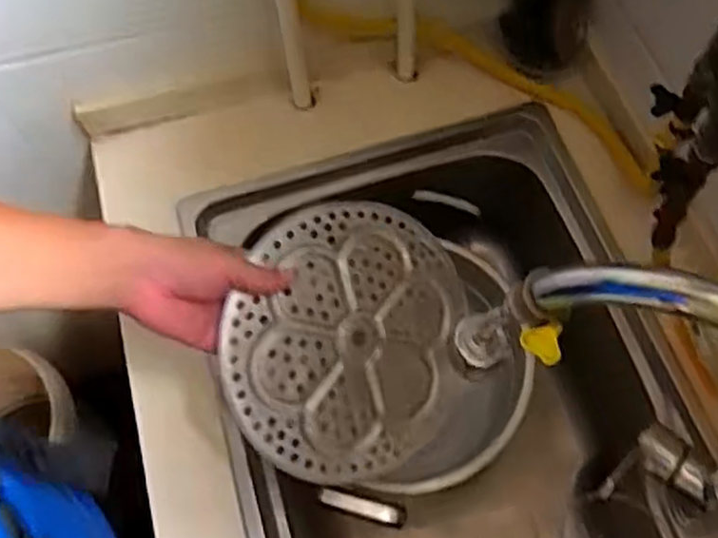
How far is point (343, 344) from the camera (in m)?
0.63
